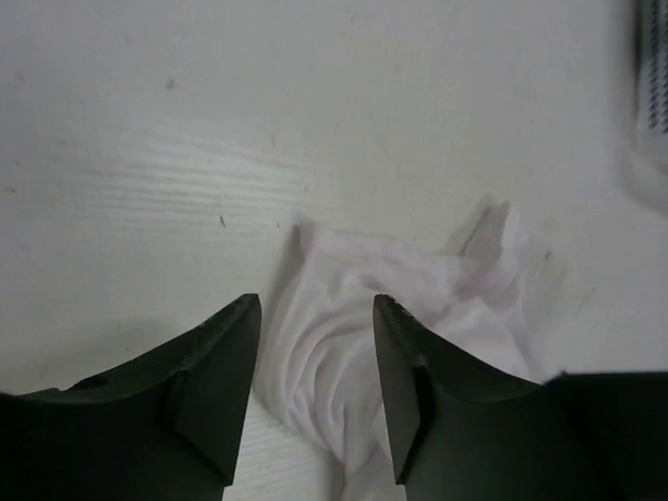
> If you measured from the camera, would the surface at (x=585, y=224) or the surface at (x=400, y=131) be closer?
surface at (x=400, y=131)
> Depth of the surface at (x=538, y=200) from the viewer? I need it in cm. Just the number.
37.5
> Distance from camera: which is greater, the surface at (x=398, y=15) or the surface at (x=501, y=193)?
surface at (x=501, y=193)
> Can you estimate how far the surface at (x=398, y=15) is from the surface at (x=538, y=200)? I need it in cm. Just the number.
20.0
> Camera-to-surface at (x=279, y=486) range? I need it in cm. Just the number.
21.5
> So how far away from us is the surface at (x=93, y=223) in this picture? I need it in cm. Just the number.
16.9
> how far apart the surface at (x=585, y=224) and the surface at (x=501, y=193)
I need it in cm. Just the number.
14.7
